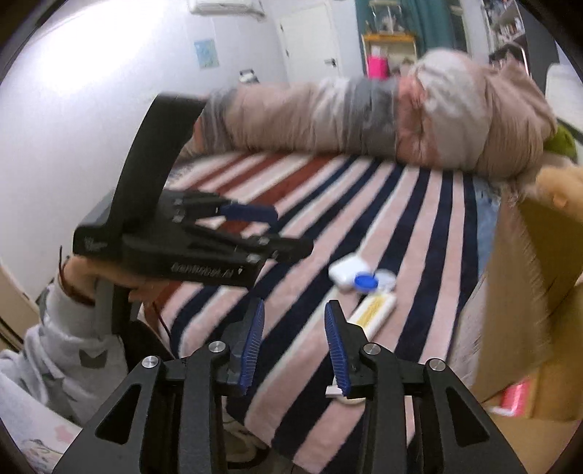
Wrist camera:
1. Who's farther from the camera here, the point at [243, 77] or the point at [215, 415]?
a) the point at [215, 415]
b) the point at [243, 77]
b
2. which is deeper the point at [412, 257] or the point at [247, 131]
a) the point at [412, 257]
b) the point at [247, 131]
b
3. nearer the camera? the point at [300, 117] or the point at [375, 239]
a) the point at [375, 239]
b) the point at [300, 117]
a
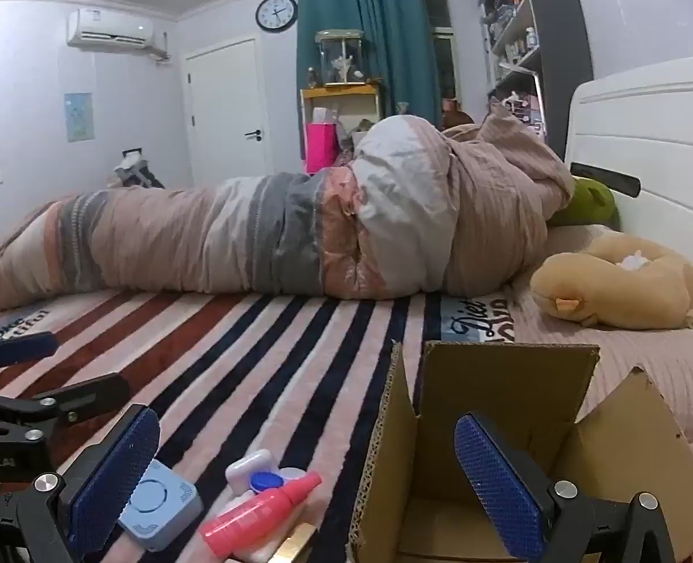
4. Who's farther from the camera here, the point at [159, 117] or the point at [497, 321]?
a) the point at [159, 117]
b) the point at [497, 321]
a
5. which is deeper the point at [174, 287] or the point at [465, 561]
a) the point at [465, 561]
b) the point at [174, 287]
b
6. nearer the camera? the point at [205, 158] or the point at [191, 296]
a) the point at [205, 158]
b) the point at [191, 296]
b
